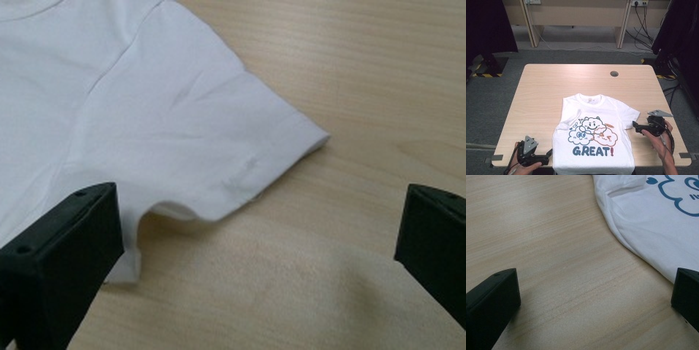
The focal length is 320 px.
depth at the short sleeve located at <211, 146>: 5.5 inches
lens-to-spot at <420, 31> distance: 7.5 inches
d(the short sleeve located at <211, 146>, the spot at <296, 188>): 1.6 inches
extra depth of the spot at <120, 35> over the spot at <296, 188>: 2.0 inches
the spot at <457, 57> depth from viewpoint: 7.0 inches
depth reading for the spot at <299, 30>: 7.6 inches
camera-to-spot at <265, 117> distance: 6.1 inches
